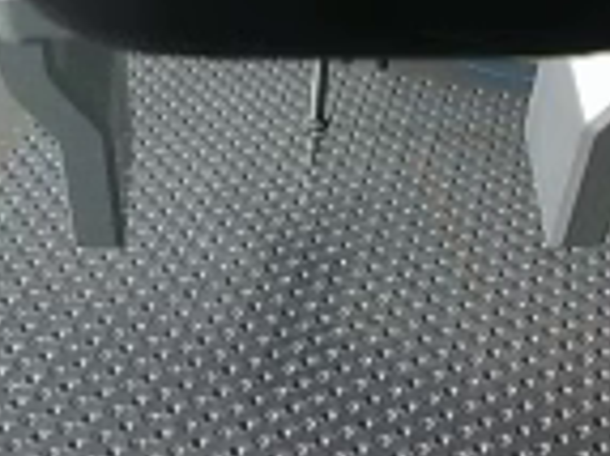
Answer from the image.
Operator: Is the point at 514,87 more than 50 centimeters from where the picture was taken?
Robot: Yes.
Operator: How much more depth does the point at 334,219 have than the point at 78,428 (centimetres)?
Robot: Roughly 18.0 centimeters.
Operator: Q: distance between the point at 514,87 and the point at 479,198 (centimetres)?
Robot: Roughly 17.2 centimeters.
